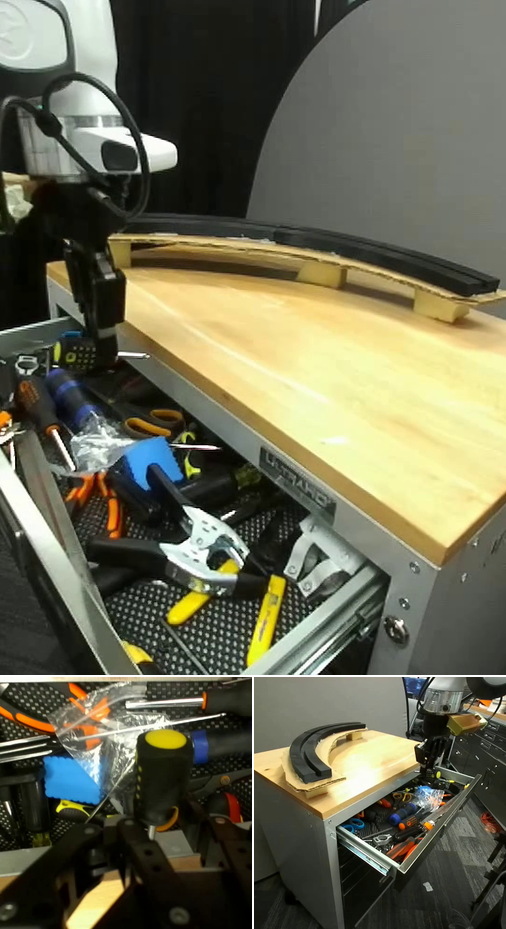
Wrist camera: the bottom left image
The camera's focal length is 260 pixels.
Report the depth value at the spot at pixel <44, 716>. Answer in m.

about 0.298 m

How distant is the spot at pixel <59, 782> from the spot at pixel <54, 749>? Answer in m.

about 0.039 m

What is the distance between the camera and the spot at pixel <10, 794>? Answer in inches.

about 12.5 in

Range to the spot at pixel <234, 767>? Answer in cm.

about 32.5 cm

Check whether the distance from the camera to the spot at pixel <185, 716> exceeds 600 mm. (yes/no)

no

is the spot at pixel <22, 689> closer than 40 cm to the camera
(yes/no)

yes

